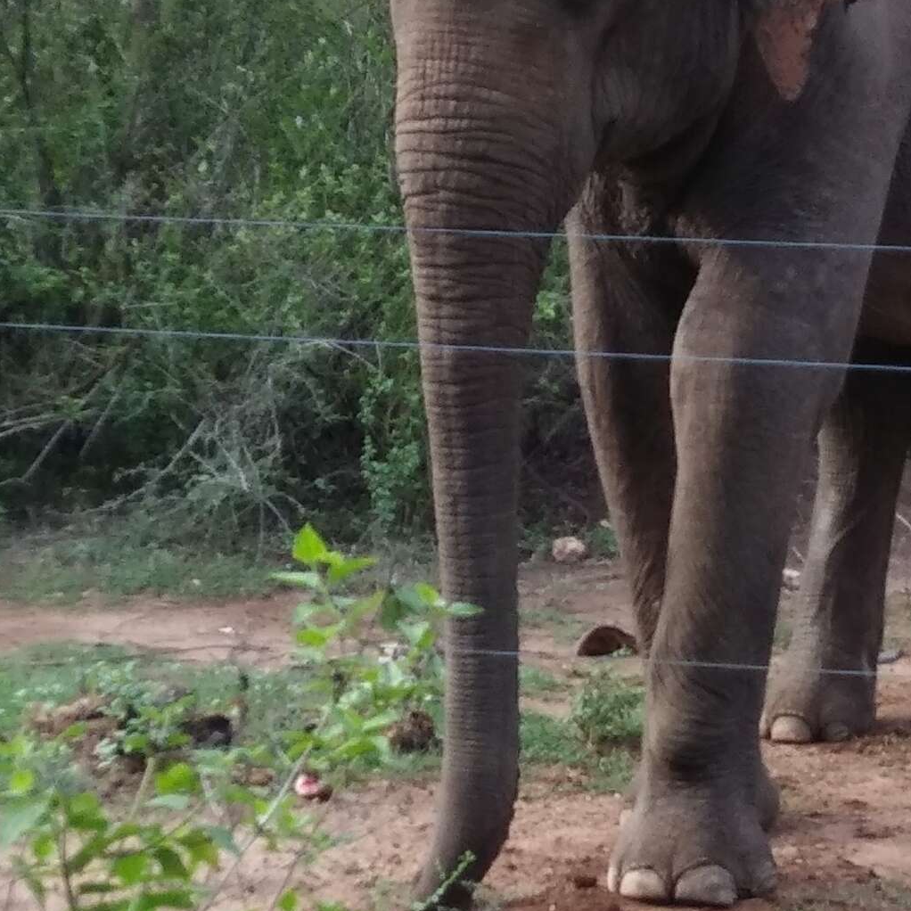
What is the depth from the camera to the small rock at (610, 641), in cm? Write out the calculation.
Edge pixels: (576, 647), (636, 640)
Actual span across the line of sight ≈ 20.5 cm
Apparent span = sqrt((636 - 576)^2 + (647 - 640)^2) = 60 px
Focal length ≈ 2320 px
Distance = focal length * actual span / apparent span = 2320 * 20.5 / 60 = 792.7 cm
